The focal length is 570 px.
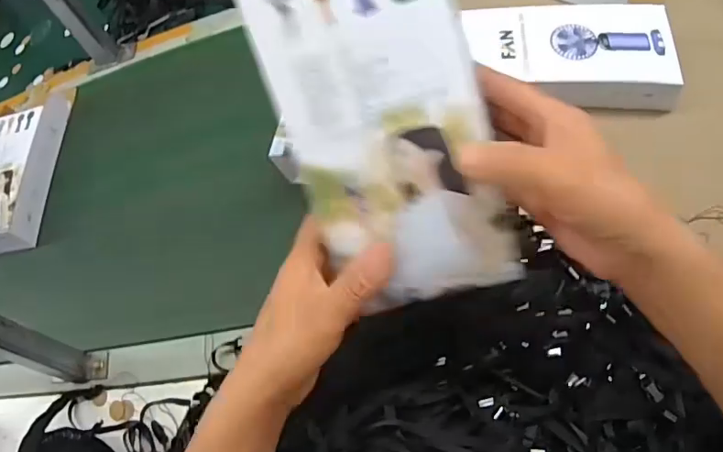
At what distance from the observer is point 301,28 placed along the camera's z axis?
0.845 ft

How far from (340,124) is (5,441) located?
56.6 centimetres

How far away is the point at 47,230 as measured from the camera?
62.9 centimetres

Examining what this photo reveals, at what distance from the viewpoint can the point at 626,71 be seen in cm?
46.3

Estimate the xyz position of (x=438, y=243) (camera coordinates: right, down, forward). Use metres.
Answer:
(0.040, 0.009, 0.291)

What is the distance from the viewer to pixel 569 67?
48.1 cm

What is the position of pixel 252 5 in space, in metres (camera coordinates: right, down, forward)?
(-0.052, -0.107, 0.255)

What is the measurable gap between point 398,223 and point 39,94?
72.2 centimetres

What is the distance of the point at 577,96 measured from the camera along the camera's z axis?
0.487 metres

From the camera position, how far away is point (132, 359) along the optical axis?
526mm

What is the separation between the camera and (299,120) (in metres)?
0.276

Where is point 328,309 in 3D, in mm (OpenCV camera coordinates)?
(-17, 43, 293)

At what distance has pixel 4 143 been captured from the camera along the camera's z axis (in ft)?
2.165

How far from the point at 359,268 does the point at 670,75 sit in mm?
364

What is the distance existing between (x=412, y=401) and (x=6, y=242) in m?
0.529

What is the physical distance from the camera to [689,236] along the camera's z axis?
0.240 metres
